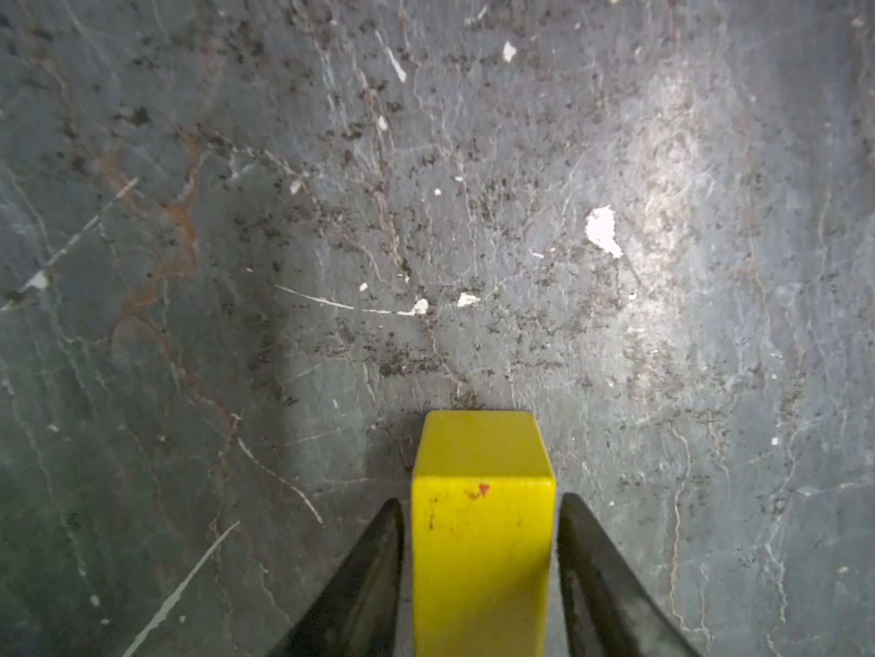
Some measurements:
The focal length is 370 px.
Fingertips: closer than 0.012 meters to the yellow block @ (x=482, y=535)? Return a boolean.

False

